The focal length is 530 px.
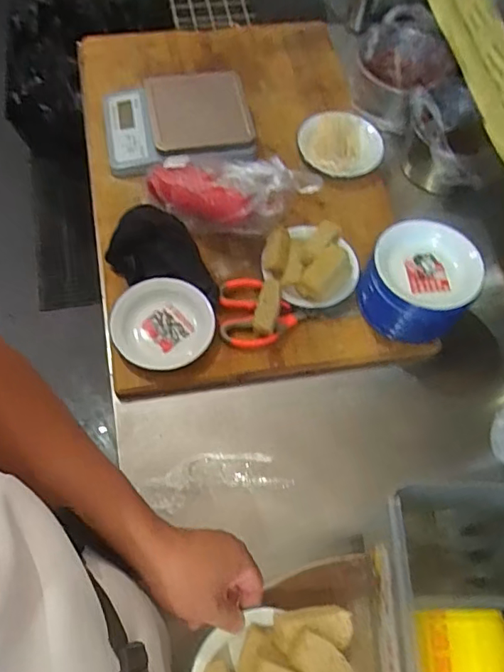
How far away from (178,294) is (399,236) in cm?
30.2

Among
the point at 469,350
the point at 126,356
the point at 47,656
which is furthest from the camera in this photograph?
the point at 469,350

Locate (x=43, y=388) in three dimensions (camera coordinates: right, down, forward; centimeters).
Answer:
(-17.3, 4.4, 43.5)

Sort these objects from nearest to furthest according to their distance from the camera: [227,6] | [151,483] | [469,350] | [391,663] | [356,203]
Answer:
1. [391,663]
2. [151,483]
3. [469,350]
4. [356,203]
5. [227,6]

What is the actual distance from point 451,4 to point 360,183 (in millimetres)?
252

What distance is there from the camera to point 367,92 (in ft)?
3.236

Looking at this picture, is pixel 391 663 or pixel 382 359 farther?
pixel 382 359

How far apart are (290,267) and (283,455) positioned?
25.4 centimetres

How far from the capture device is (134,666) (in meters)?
0.310

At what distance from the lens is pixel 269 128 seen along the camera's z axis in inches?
35.13

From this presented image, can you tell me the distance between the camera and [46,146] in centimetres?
140.2

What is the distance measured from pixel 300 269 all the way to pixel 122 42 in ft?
1.888

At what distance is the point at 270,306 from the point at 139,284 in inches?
7.13

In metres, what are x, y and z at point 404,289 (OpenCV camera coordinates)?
(0.193, -0.057, 0.684)

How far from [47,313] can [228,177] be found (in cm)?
113.6

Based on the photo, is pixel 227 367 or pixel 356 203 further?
pixel 356 203

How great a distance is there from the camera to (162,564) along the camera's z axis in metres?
0.412

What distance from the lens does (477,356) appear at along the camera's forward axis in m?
0.747

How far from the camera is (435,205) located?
923 mm

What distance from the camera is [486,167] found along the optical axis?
86.6 cm

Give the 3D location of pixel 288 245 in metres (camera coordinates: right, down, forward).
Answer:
(0.050, -0.123, 0.749)

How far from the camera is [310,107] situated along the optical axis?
95.0 centimetres

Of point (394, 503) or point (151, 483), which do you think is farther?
point (151, 483)
